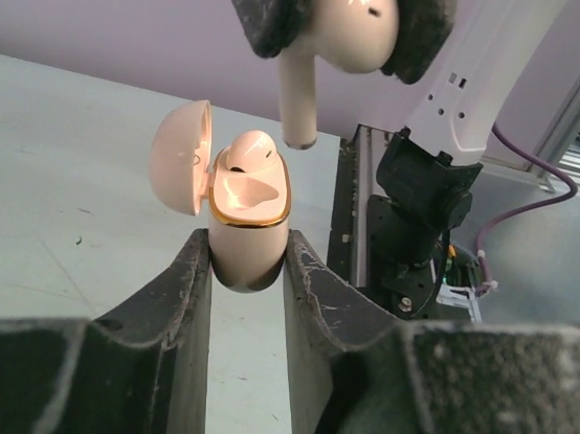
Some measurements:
- Length of the straight line joining the white earbud at column 251, row 156 and the cream charging case at column 245, row 196?
- 1.3 cm
- Would you mind estimating how wide the white earbud at column 251, row 156 is?
- 1.4 cm
